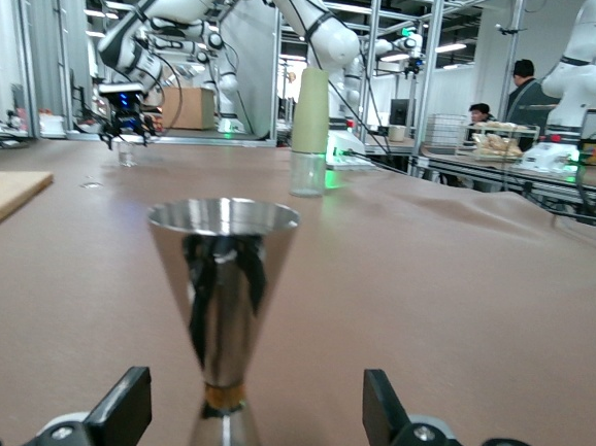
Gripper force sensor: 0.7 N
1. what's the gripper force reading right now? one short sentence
The gripper force reads 0.7 N.
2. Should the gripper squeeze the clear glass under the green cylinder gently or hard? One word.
Gently
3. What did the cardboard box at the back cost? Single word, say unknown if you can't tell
Unknown
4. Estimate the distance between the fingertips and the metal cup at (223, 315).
about 0.060 metres
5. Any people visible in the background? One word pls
Yes
